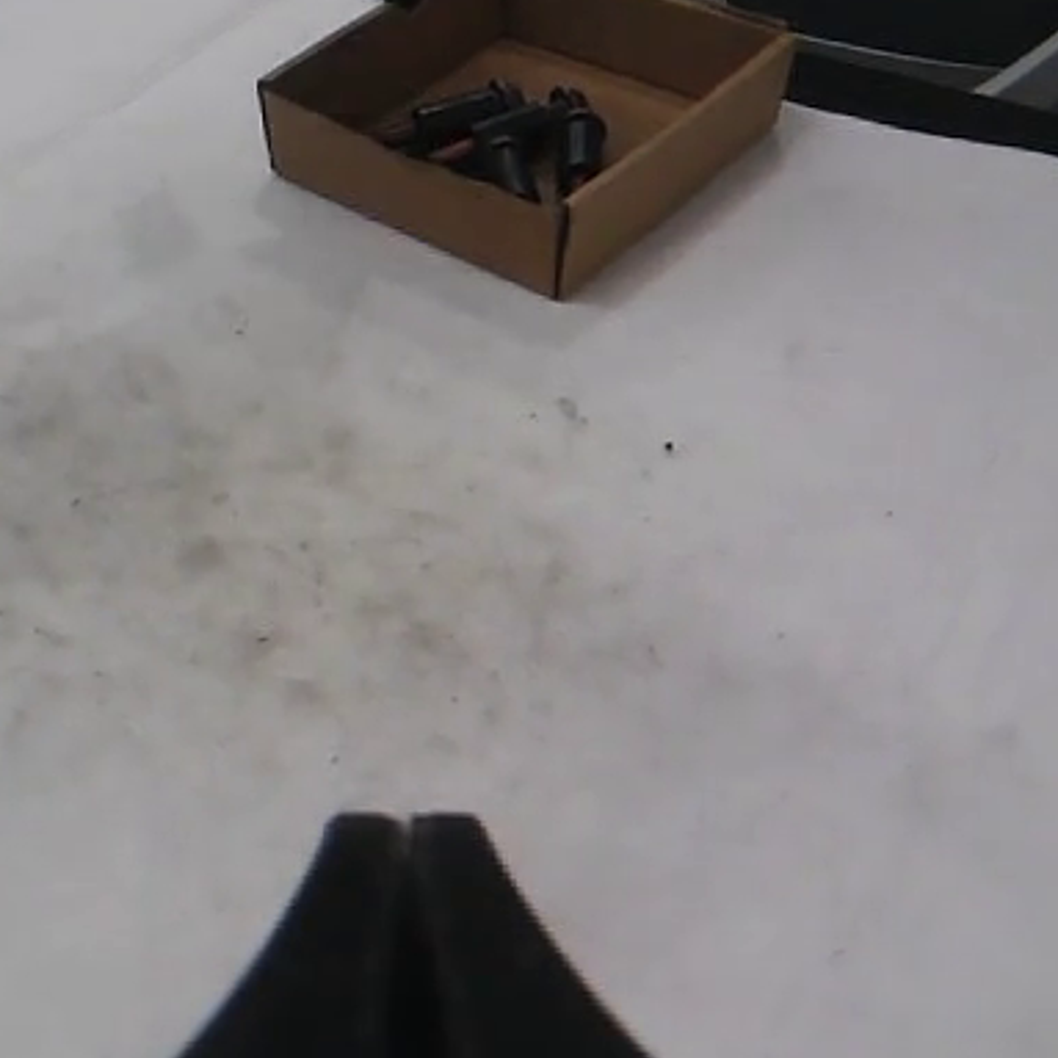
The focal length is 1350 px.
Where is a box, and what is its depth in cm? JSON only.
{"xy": [628, 205], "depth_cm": 49.8}
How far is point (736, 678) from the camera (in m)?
0.377
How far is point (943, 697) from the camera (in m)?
0.369
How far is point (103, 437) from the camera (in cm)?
45.7
